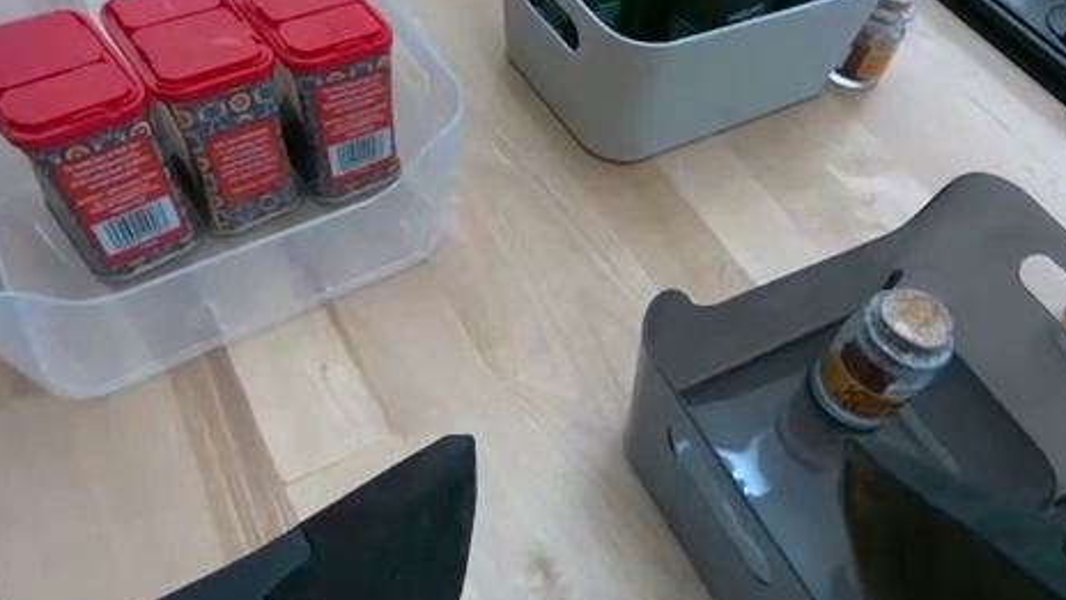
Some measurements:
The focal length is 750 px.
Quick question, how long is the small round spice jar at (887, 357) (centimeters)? around 6.5 centimeters
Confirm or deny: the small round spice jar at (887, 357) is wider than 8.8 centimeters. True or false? false
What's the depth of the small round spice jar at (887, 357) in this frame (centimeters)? around 29.3 centimeters
